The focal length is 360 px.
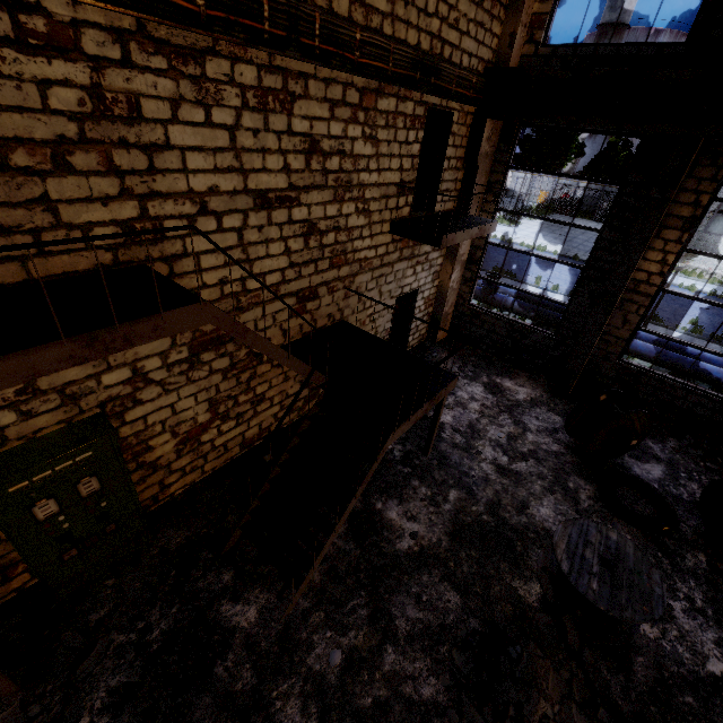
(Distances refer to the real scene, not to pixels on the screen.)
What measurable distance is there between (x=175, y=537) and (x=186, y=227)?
5.18 meters

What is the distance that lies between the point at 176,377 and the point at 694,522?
33.7 ft

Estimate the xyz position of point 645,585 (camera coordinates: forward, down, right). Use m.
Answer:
(5.40, 3.35, 4.24)

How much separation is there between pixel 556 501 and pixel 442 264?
7178 mm

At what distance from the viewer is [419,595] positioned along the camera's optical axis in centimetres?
560

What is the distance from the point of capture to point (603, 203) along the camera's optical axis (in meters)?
39.6

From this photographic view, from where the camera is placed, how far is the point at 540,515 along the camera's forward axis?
7125 mm

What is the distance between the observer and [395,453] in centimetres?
809

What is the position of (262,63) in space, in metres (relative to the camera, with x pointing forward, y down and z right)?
(4.70, -3.87, -1.28)

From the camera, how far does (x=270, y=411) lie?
7.80 m

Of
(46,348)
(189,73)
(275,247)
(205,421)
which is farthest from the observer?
(205,421)

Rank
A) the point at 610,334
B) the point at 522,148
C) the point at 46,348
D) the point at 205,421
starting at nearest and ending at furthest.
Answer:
1. the point at 46,348
2. the point at 205,421
3. the point at 610,334
4. the point at 522,148

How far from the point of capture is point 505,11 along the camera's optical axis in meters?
8.28

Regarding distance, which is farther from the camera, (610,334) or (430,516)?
(610,334)

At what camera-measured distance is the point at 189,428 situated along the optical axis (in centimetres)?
628

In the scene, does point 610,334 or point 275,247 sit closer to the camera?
point 275,247

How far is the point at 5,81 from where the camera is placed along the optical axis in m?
3.13

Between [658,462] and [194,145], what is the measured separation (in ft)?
37.0

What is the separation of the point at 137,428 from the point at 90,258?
103 inches

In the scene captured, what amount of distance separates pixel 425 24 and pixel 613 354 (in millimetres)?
8886

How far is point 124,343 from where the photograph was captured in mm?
3432

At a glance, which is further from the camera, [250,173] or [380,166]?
[380,166]

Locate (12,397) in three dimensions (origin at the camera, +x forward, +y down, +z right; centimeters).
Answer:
(412, 41, -398)
